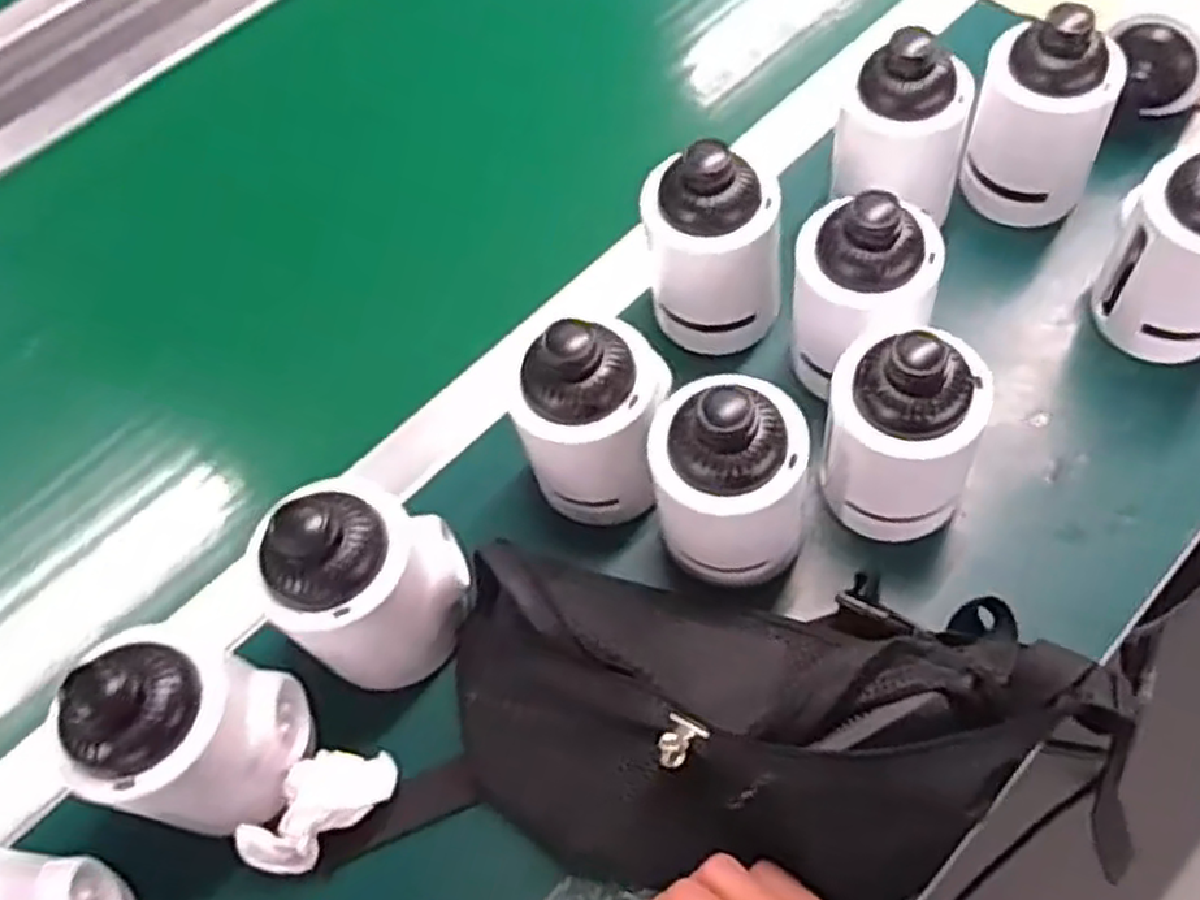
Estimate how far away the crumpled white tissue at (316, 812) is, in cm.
45.5
